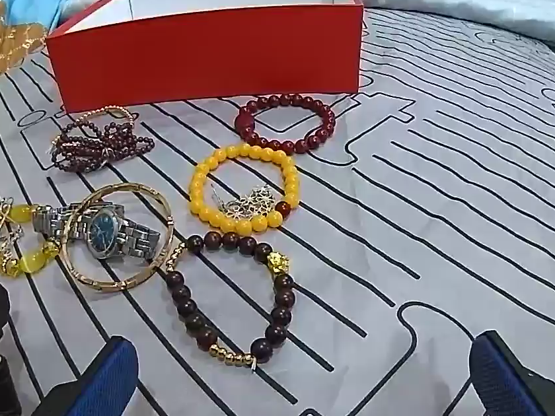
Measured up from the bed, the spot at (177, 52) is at 38 mm.
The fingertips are 16 mm off the bed.
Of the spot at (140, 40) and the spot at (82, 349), the spot at (140, 40) is higher.
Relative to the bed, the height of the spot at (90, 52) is 48 mm.
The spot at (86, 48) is 52 mm above the bed.
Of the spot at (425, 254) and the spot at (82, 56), the spot at (425, 254) is lower.
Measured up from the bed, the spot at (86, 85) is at 23 mm.
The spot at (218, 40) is 45 mm above the bed.
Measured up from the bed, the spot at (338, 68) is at 19 mm.
